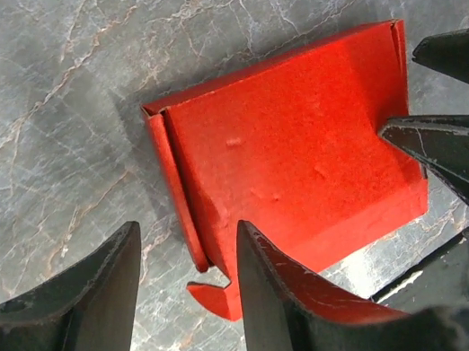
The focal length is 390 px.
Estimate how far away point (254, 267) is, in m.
0.101
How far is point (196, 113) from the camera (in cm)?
15.4
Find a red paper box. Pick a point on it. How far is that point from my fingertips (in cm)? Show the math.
Where the fingertips would meet: at (187, 228), depth ≈ 14.9 cm
Red paper box: at (277, 160), depth ≈ 17.0 cm
Ahead = object depth - fingertip depth = 17.0 - 14.9 = 2.1 cm
Right of the fingertips ≈ 3.9 cm
Down from the fingertips ≈ -2.7 cm
Straight-line distance = √(ahead² + right² + down²) = √(2.1² + 3.9² + (-2.7)²) = 5.2 cm
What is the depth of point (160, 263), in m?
0.205
